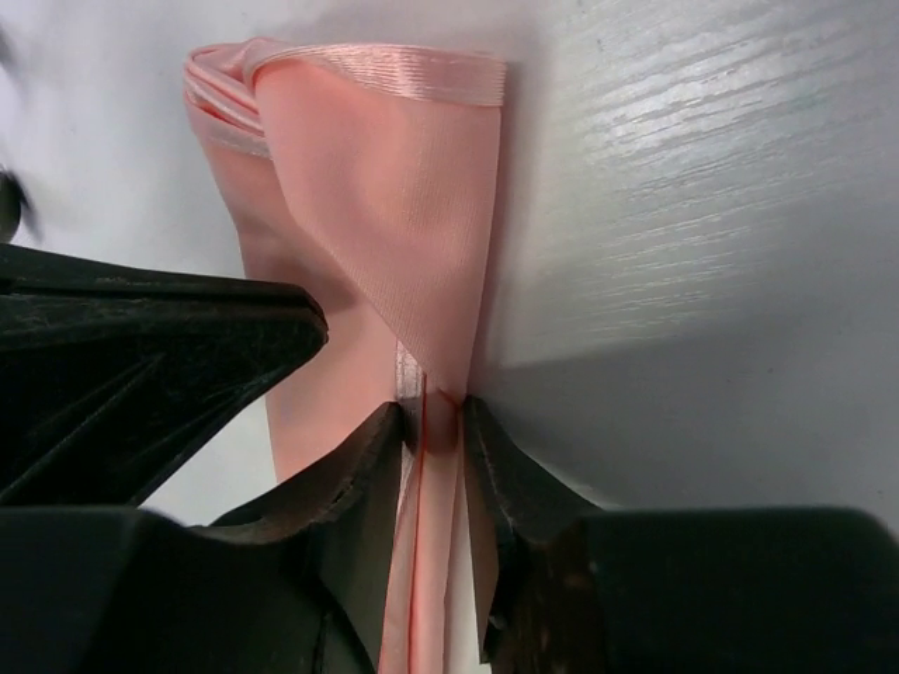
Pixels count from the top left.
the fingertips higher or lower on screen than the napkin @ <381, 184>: Lower.
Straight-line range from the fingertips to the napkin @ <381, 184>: 6.2 cm.
